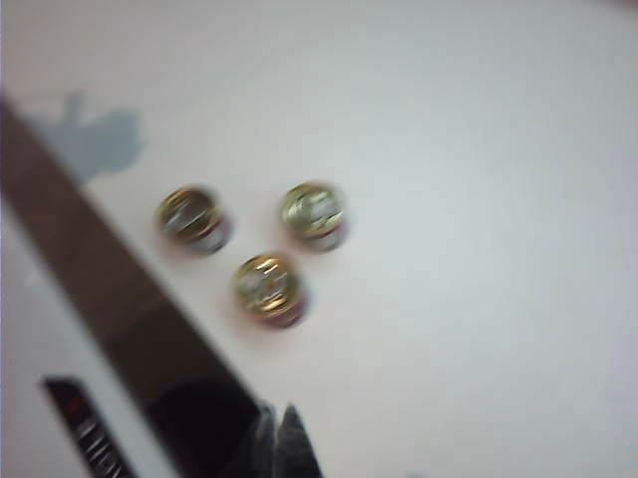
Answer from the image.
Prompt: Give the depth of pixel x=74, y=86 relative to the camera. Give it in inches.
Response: approx. 21.9 in

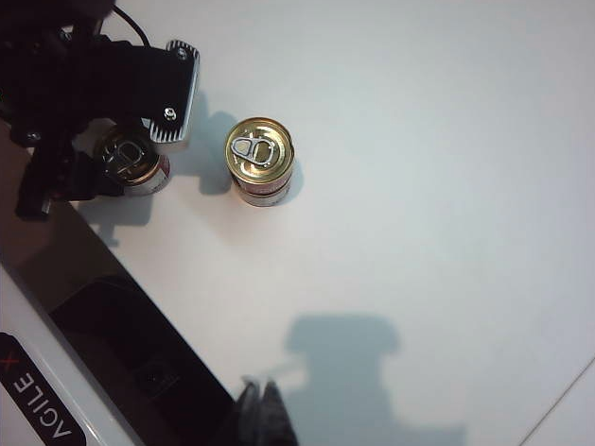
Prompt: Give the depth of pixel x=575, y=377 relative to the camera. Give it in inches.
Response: approx. 14.6 in

